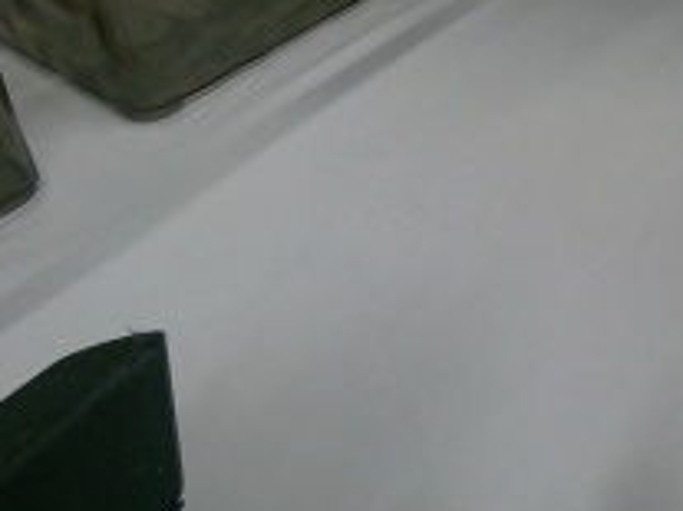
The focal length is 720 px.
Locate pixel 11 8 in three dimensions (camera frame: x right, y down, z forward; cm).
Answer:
(-9.2, -7.0, 22.8)

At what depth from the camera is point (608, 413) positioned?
0.151 meters

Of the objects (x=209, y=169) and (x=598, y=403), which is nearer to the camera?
(x=598, y=403)

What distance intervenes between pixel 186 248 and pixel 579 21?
179 mm

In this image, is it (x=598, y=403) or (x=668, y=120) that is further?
(x=668, y=120)

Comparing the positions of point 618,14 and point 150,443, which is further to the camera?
point 618,14

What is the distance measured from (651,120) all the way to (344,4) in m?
0.115

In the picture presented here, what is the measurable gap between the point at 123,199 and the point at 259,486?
0.304ft

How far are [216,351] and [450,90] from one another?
0.123 m

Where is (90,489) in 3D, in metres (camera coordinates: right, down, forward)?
(-0.025, 0.023, 0.075)

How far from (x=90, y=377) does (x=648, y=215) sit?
0.544ft

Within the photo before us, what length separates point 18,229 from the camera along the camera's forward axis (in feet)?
0.634

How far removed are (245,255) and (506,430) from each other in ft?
0.259

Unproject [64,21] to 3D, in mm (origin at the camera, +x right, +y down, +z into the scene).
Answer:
(-73, -62, 212)

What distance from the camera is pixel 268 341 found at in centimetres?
16.8

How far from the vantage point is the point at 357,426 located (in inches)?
5.96

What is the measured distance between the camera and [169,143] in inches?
8.56

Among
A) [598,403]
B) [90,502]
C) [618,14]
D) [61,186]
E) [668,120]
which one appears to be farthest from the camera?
[618,14]

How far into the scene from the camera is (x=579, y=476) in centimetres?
14.1

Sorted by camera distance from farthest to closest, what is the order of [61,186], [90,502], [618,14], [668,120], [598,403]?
1. [618,14]
2. [668,120]
3. [61,186]
4. [598,403]
5. [90,502]

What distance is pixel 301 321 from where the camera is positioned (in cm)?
17.2

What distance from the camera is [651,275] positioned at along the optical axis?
180 millimetres

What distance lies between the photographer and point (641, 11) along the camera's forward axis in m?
0.280
